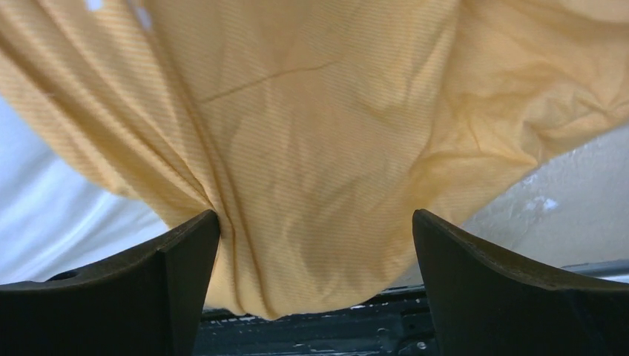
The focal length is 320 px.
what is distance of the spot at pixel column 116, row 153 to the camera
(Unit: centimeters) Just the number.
17.4
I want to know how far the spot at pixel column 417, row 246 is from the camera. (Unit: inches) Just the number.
5.7
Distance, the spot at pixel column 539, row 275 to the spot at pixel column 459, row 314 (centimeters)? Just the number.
3.5
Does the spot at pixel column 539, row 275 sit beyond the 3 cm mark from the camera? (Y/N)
Y.
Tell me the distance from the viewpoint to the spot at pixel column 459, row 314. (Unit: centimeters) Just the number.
10.2
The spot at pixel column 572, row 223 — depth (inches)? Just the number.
10.2
